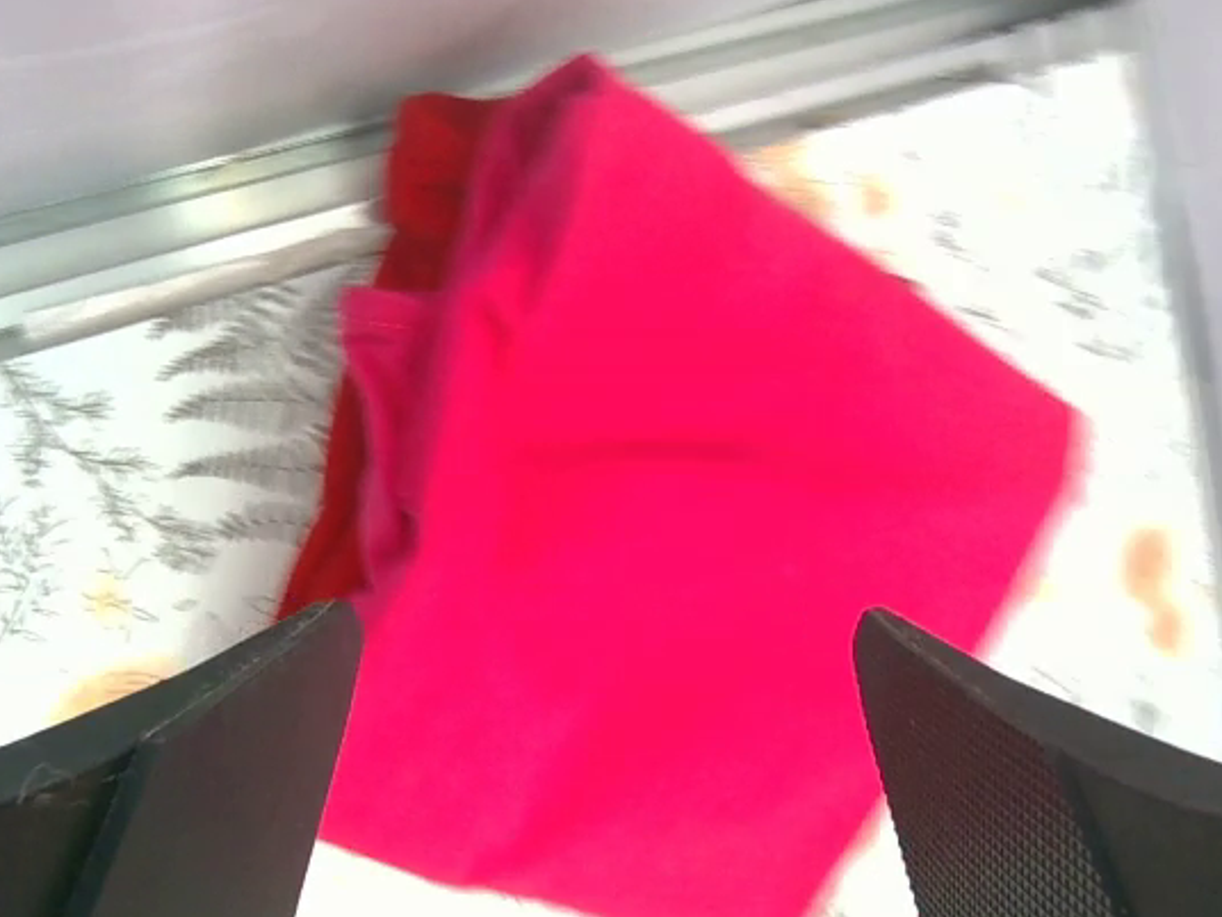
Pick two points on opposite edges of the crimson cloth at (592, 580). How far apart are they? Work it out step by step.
Physical size ≈ 23.8 cm
Opposite edges: (408, 868), (817, 231)
Size in the image = √((817 - 408)² + (868 - 231)²) = 757 px
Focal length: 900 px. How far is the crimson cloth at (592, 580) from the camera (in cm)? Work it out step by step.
Distance = focal length × physical size / size in the image = 900 × 23.8 / 757 = 28.3 cm
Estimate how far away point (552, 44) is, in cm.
28.9
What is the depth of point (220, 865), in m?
0.10
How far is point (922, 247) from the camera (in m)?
0.38
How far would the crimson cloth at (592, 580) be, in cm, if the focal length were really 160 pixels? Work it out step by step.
Distance = focal length × physical size / size in the image = 160 × 23.8 / 757 = 5.0 cm
